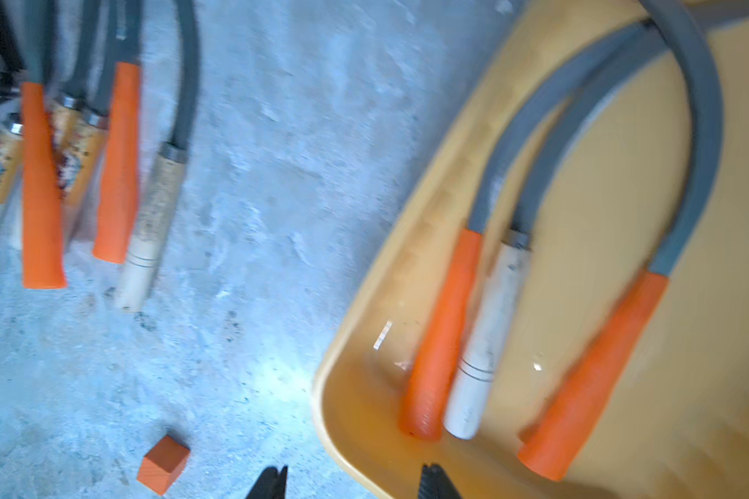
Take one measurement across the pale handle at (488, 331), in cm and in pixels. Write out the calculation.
True span ≈ 13.4 cm
Edges: (455, 436), (520, 233)
Span in the image = √((520 - 455)² + (436 - 233)²) = 213 px
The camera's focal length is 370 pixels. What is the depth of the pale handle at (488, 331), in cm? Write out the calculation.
Distance from the camera = focal length · true span / span in the image = 370 · 13.4 / 213 = 23.3 cm
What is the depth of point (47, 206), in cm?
28.1
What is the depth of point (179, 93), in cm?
27.2
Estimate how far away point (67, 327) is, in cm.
35.7
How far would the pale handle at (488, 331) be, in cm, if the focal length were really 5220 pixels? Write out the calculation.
Distance from the camera = focal length · true span / span in the image = 5220 · 13.4 / 213 = 328.4 cm
